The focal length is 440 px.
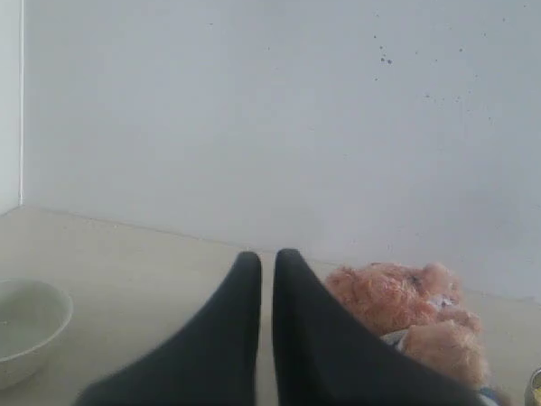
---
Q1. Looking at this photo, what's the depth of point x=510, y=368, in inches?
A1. 20.9 inches

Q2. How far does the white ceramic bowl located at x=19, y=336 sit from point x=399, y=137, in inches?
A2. 20.8 inches

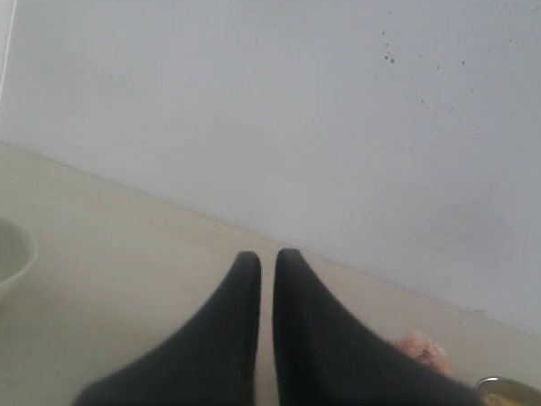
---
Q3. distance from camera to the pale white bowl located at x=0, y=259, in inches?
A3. 17.0 inches

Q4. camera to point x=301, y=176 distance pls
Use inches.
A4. 26.8 inches

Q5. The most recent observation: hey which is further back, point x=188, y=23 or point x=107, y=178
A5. point x=107, y=178

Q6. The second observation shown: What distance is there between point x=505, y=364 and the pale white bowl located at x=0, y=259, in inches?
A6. 24.6 inches

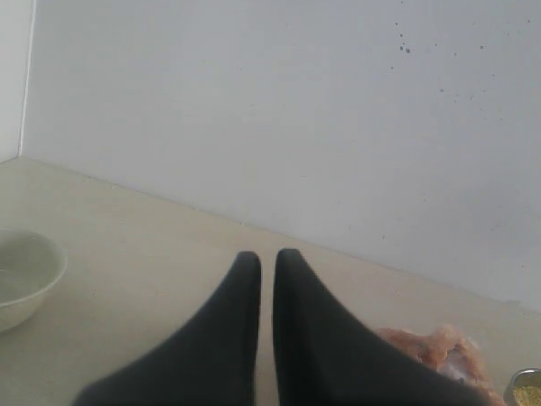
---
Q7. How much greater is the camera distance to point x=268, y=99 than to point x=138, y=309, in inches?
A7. 7.2 inches

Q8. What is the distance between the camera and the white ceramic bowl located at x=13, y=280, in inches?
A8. 17.4 inches

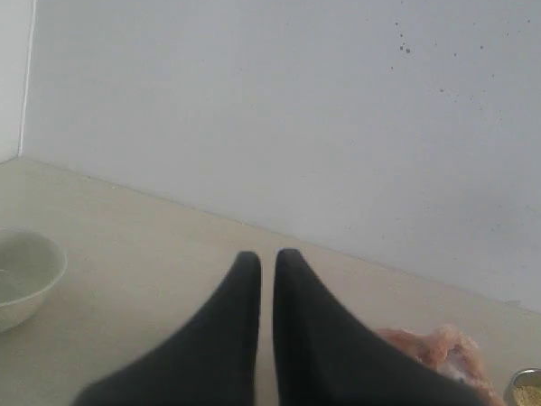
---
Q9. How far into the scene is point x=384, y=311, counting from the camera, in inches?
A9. 23.2 inches

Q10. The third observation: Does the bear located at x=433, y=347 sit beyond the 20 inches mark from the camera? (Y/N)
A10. N

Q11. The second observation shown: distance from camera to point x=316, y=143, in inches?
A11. 26.1 inches

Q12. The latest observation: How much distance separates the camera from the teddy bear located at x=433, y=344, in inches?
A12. 13.8 inches

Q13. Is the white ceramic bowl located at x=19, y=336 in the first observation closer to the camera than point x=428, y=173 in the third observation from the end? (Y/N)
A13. Y

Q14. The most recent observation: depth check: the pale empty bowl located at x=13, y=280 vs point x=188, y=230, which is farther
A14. point x=188, y=230

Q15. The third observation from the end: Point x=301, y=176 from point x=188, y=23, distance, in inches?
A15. 10.8 inches

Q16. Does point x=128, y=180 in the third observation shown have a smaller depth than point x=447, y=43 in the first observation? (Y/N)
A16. N

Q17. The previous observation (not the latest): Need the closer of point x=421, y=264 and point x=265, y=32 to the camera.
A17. point x=265, y=32

